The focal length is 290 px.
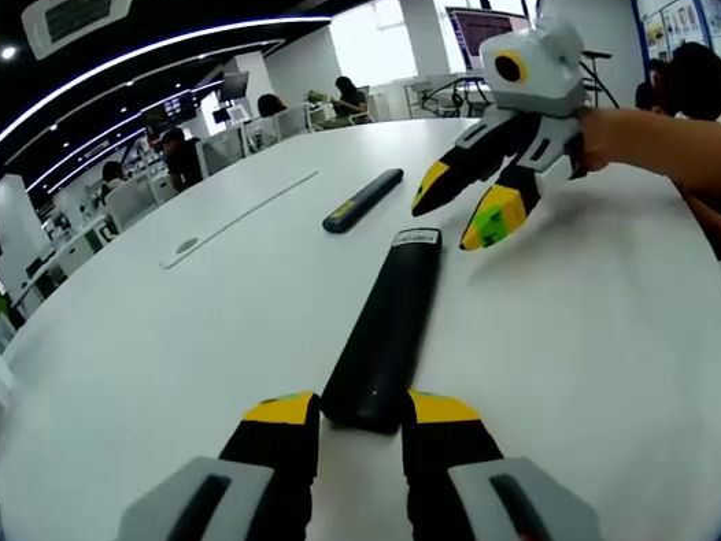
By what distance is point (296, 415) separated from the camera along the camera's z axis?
0.090 m

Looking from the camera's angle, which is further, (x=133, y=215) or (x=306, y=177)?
(x=133, y=215)

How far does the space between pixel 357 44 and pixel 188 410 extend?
5457mm

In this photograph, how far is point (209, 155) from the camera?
6.252 feet

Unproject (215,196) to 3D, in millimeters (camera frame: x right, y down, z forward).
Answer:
(-315, -161, 559)

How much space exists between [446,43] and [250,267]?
475.1 cm

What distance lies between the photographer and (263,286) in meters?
0.228

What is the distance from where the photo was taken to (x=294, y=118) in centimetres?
238.8

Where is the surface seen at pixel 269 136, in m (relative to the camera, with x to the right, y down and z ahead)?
(-0.835, -1.236, 2.359)

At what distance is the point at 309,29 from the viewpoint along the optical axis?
3978 mm

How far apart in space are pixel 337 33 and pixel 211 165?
3975 millimetres

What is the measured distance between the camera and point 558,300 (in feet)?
0.470

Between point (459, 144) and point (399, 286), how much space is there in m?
0.134

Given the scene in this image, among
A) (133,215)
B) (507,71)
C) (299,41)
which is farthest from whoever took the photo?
(299,41)

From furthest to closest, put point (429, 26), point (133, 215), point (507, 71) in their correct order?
1. point (429, 26)
2. point (133, 215)
3. point (507, 71)

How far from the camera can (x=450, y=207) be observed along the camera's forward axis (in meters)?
0.263

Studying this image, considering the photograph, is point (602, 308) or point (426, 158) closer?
point (602, 308)

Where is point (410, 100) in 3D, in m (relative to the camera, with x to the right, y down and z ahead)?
(0.824, -2.759, 4.064)

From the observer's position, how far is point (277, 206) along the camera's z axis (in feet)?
1.266

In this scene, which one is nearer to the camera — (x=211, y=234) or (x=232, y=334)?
(x=232, y=334)

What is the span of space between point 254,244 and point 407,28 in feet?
16.211

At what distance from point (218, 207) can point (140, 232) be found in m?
0.299

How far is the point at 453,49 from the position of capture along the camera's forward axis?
10.634 ft
